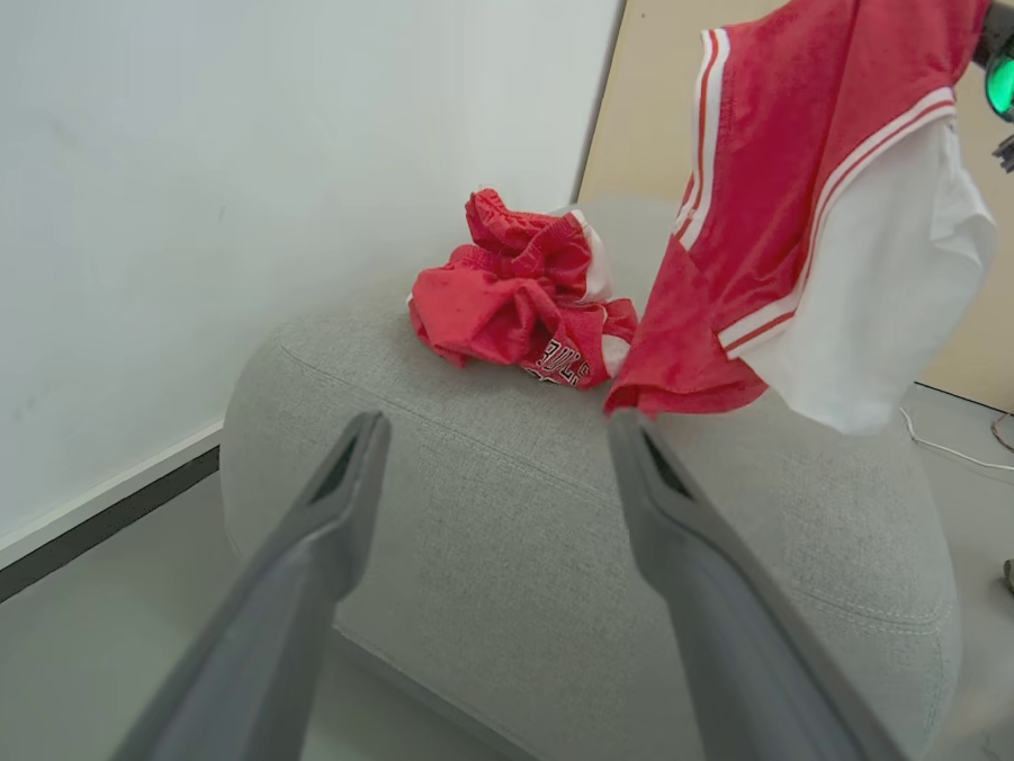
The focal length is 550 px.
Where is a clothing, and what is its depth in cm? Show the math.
Location: (832, 242)
Opposite edges: (694, 158), (994, 236)
Apparent size = sqrt((994 - 694)**2 + (236 - 158)**2) = 310 px
Physical size ~ 13.4 cm
Distance = focal length * physical size / apparent size = 550 * 13.4 / 310 = 23.8 cm
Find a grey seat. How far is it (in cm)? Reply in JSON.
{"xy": [502, 608], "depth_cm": 35.8}
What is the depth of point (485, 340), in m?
0.38
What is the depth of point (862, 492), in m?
0.36
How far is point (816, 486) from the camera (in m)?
0.35
